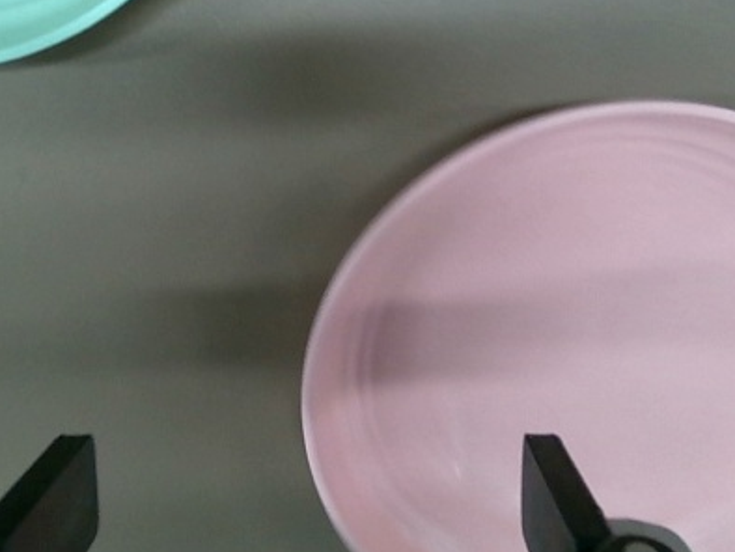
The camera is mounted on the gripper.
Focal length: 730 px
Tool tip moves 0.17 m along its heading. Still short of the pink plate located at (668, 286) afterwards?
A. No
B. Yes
A
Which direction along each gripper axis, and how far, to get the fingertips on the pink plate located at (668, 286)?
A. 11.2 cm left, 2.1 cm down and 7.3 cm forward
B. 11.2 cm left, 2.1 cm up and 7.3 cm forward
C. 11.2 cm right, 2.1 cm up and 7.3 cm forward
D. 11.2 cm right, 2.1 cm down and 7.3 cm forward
C
